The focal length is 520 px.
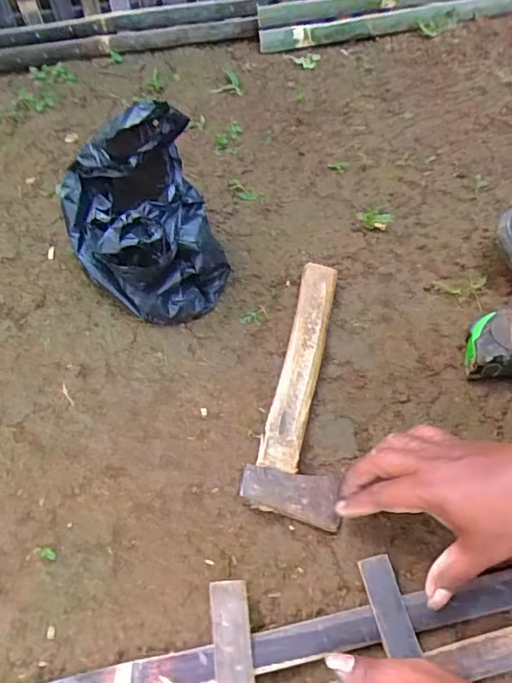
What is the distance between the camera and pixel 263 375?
1.736ft

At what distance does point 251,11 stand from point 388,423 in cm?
74.7

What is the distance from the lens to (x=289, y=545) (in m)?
0.440

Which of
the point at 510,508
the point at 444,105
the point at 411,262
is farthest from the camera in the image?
the point at 444,105

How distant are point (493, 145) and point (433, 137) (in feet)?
0.266

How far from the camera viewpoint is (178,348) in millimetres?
549

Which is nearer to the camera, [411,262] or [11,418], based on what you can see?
[11,418]

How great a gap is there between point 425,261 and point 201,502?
373 millimetres

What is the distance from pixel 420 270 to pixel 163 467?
1.182ft

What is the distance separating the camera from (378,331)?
55.4 cm

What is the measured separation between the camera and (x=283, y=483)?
1.479 feet

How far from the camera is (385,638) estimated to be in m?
0.385

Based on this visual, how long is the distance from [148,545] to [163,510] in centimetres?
3.0

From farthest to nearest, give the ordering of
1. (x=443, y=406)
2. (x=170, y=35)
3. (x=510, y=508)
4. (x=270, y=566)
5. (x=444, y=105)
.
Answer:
(x=170, y=35), (x=444, y=105), (x=443, y=406), (x=270, y=566), (x=510, y=508)

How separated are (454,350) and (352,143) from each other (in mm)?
354

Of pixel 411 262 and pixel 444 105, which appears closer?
pixel 411 262

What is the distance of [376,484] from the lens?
0.412m

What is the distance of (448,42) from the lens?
86.2 cm

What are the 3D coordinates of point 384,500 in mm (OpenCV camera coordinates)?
(98, 122, 397)

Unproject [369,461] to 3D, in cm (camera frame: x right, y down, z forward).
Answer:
(9.1, 9.7, 41.8)

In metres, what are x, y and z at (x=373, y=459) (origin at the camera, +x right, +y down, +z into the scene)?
(0.094, 0.095, 0.415)

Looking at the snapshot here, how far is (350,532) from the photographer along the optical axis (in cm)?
44.5

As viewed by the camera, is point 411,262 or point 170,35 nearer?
point 411,262
